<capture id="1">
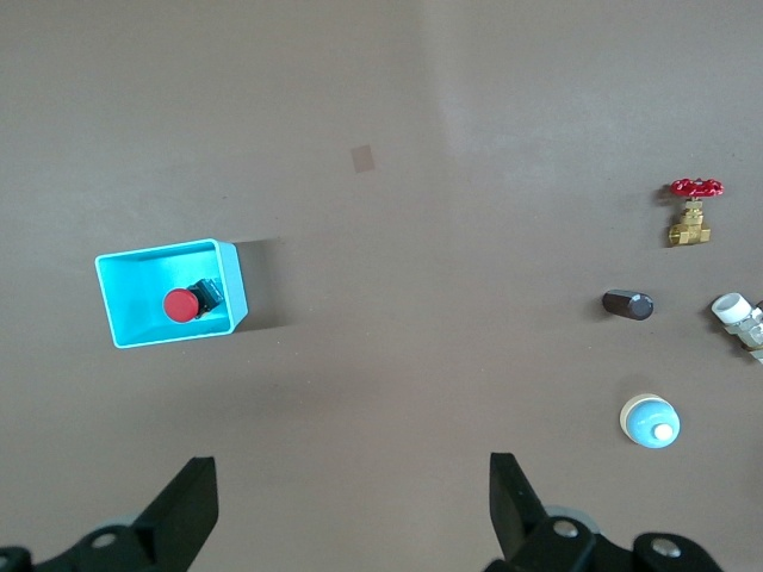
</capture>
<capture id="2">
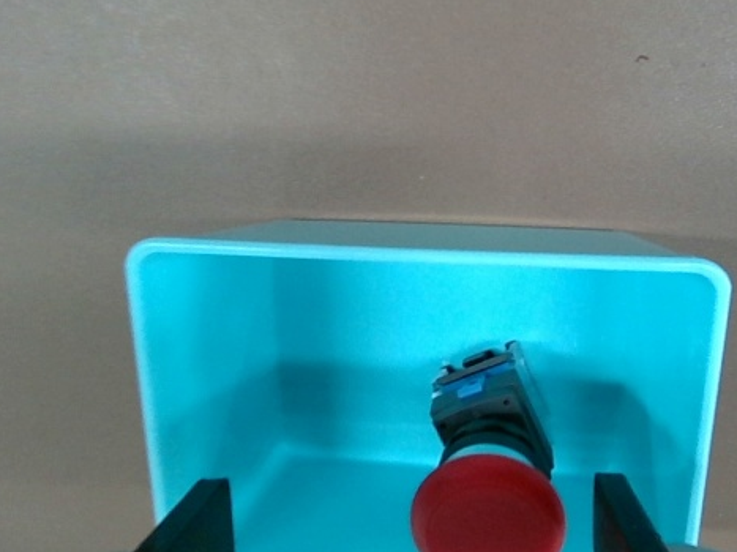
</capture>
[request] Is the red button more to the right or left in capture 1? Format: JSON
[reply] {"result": "left"}
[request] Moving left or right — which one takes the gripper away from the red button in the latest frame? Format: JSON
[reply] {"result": "left"}
